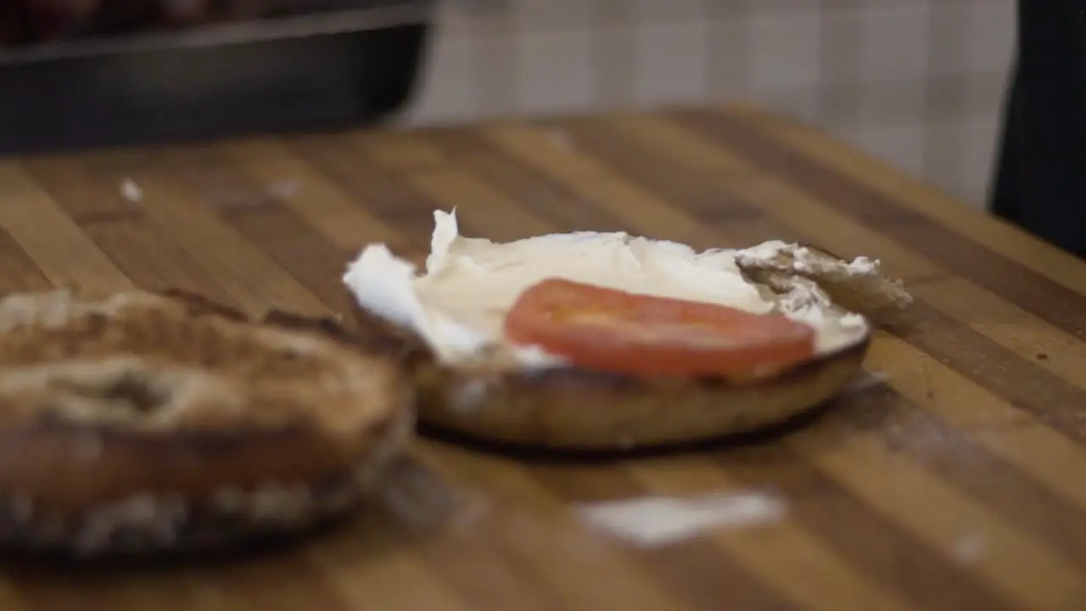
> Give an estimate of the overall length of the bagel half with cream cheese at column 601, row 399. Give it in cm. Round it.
11 cm
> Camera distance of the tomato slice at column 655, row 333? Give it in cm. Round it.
53 cm
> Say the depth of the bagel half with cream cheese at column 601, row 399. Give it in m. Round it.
0.51 m
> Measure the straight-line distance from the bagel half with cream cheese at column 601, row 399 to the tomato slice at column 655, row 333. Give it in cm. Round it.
2 cm
